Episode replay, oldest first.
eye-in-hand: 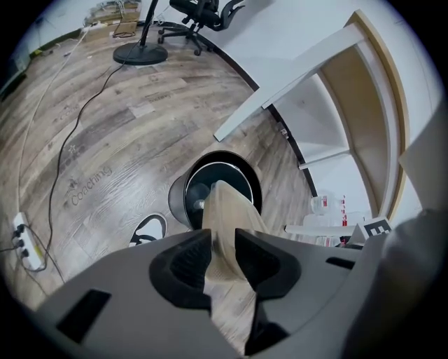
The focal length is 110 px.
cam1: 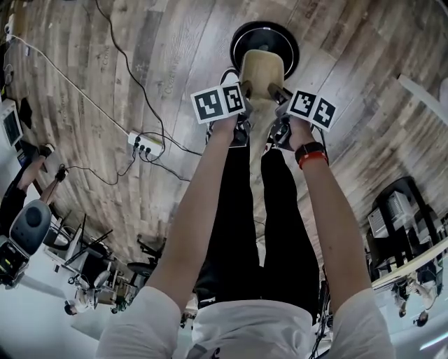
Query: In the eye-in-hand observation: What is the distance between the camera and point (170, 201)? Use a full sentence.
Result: In camera coordinates, point (170, 201) has a depth of 39.9 centimetres.
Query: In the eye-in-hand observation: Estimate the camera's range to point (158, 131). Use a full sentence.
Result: From the lens, point (158, 131) is about 43.6 centimetres away.
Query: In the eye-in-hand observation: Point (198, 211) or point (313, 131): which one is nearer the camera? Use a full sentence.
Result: In the comparison between point (198, 211) and point (313, 131), the closer to the camera is point (198, 211).
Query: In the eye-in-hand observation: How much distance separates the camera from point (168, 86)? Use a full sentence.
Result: Point (168, 86) appears at a camera distance of 50.8 centimetres.
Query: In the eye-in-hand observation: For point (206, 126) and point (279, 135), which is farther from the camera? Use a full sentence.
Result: Of point (206, 126) and point (279, 135), the one with the larger depth is point (279, 135).
